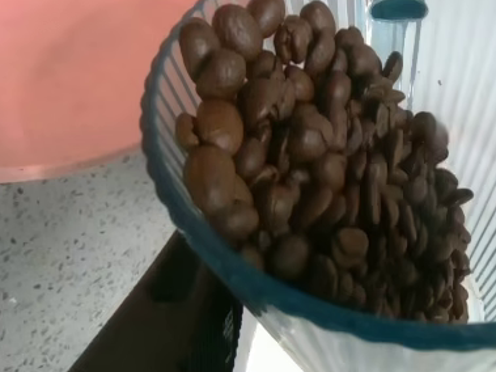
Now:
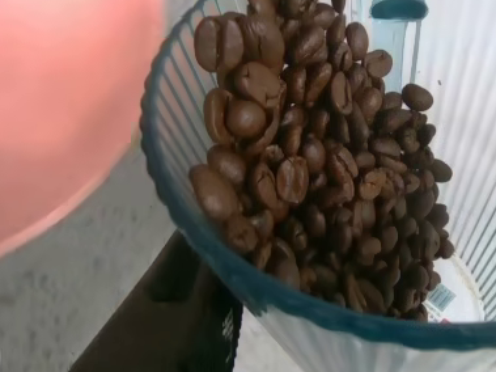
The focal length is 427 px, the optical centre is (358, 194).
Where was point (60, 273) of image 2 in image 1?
[37, 191]
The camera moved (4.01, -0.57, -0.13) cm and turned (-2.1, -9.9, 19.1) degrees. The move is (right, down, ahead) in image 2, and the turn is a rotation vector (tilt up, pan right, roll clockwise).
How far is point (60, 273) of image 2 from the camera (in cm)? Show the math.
Same point in image 1: (37, 191)
Lens distortion: small
Without the rotation = (37, 191) rotated by (2.1, 9.9, -19.1) degrees = (152, 260)
Disparity in x = 152 − 60 = 92 px
Pixels from centre = 152 − 358 = -206 px
Depth = (focal length × move right − pixels from centre × move ahead) ÷ disparity = (427 × 4.01 − (-206) × (-0.13)) ÷ 92 = (1712.27 − 26.78) ÷ 92 = 1685.49 ÷ 92 = 18.3 cm
